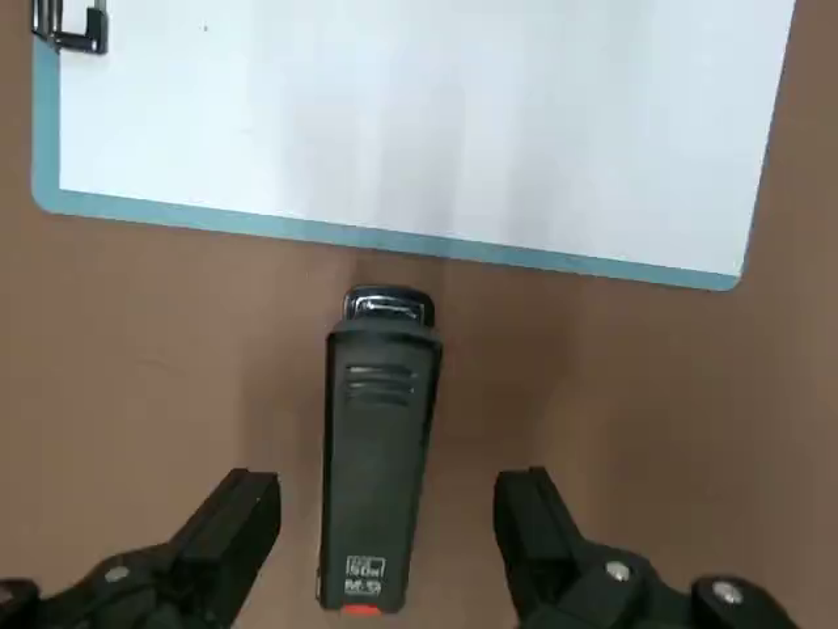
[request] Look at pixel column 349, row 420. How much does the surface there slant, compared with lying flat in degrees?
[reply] approx. 14 deg
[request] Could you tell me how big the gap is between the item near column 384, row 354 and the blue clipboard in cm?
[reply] approx. 1.5 cm
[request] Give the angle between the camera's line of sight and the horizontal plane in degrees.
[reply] approx. 83 deg
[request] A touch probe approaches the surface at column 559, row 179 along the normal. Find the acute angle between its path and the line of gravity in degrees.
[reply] approx. 1 deg
